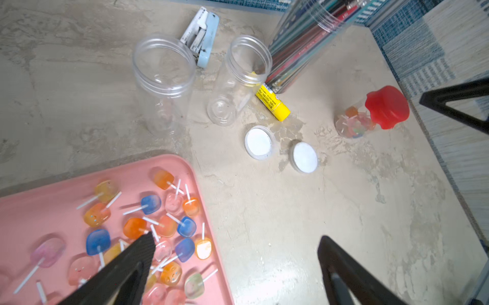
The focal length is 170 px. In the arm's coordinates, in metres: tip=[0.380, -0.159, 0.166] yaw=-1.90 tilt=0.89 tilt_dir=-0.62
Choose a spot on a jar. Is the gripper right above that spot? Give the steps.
Jar: at (151, 56)
Going straight down, the gripper lands at: (199, 230)
Gap right in the image: about -0.066 m
Gap up in the image: about 0.131 m
Image right, in the arm's axes = (cos(yaw), sin(yaw)) = (cos(-1.90), sin(-1.90)) = (-0.323, -0.946)
Image up, in the arm's axes = (-sin(yaw), cos(yaw)) = (0.946, -0.323)
Move = gap right * image right + gap up * image up = -0.066 * (-0.323, -0.946) + 0.131 * (0.946, -0.323) = (0.145, 0.020) m
Goal = tip + move = (0.380, -0.159) + (0.145, 0.020) = (0.525, -0.139) m
Length of the move = sqrt(0.145^2 + 0.020^2) = 0.146 m
Lined up (within 0.02 m)? 0.146 >= 0.02, so no
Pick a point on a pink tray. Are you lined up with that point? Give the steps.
Pink tray: at (39, 212)
Going straight down, the gripper lands at: (199, 230)
Gap right in the image: about -0.160 m
Gap up in the image: about 0.018 m
Image right, in the arm's axes = (cos(yaw), sin(yaw)) = (cos(-1.90), sin(-1.90)) = (-0.323, -0.946)
Image up, in the arm's axes = (-sin(yaw), cos(yaw)) = (0.946, -0.323)
Move = gap right * image right + gap up * image up = -0.160 * (-0.323, -0.946) + 0.018 * (0.946, -0.323) = (0.069, 0.146) m
Goal = tip + move = (0.380, -0.159) + (0.069, 0.146) = (0.449, -0.013) m
Length of the move = sqrt(0.069^2 + 0.146^2) = 0.161 m
Lined up (within 0.02 m)? 0.161 >= 0.02, so no
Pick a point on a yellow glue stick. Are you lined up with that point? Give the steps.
Yellow glue stick: at (265, 94)
Going straight down, the gripper lands at: (199, 230)
Gap right in the image: about 0.098 m
Gap up in the image: about 0.205 m
Image right, in the arm's axes = (cos(yaw), sin(yaw)) = (cos(-1.90), sin(-1.90)) = (-0.323, -0.946)
Image up, in the arm's axes = (-sin(yaw), cos(yaw)) = (0.946, -0.323)
Move = gap right * image right + gap up * image up = 0.098 * (-0.323, -0.946) + 0.205 * (0.946, -0.323) = (0.162, -0.159) m
Goal = tip + move = (0.380, -0.159) + (0.162, -0.159) = (0.542, -0.318) m
Length of the move = sqrt(0.162^2 + (-0.159)^2) = 0.227 m
Lined up (within 0.02 m)? 0.227 >= 0.02, so no
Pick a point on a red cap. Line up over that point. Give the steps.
Red cap: at (386, 103)
Going straight down, the gripper lands at: (199, 230)
Gap right in the image: about 0.286 m
Gap up in the image: about 0.182 m
Image right, in the arm's axes = (cos(yaw), sin(yaw)) = (cos(-1.90), sin(-1.90)) = (-0.323, -0.946)
Image up, in the arm's axes = (-sin(yaw), cos(yaw)) = (0.946, -0.323)
Move = gap right * image right + gap up * image up = 0.286 * (-0.323, -0.946) + 0.182 * (0.946, -0.323) = (0.080, -0.329) m
Goal = tip + move = (0.380, -0.159) + (0.080, -0.329) = (0.460, -0.488) m
Length of the move = sqrt(0.080^2 + (-0.329)^2) = 0.339 m
Lined up before moving (within 0.02 m)? 0.339 >= 0.02, so no
